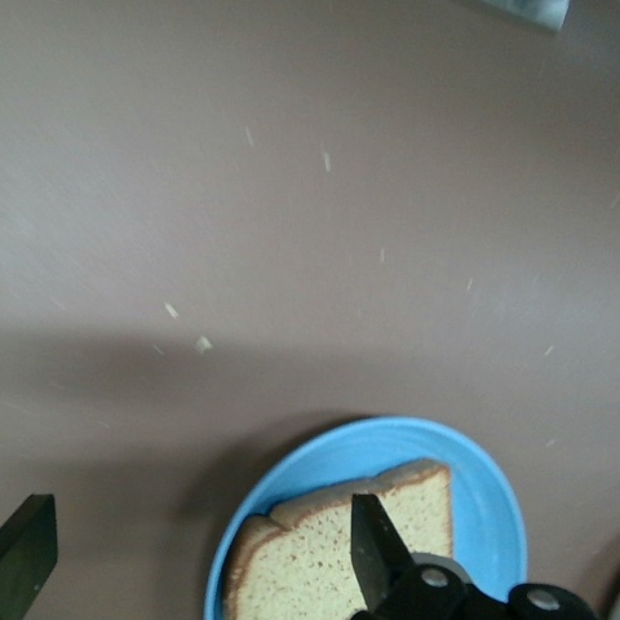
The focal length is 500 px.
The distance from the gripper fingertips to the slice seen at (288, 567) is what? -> 13.2 cm
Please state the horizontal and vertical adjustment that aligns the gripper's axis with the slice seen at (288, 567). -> right: 3.8 cm; down: 8.2 cm
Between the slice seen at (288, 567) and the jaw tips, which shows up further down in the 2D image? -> the slice seen at (288, 567)
